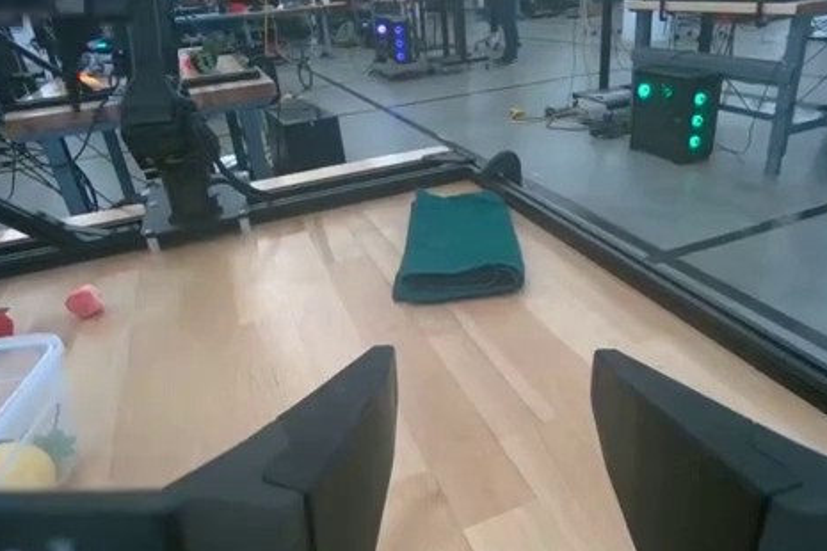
Q1. Which direction, left or right, aligns the end effector with the yellow lemon? Answer in a sentence.
A1. The lateral correction needed for the yellow lemon is to the left.

Q2. To aim at the yellow lemon, must I shift up or down in what my camera sees? Answer in a sentence.
A2. To point right at the yellow lemon, the image-frame shift for the gripper is down.

Q3. How much more forward travel do the fingers need to be level with the yellow lemon (mm)? Answer in a sentence.
A3. In the pointing direction, the distance still to close between the jaws and the yellow lemon is 152mm.

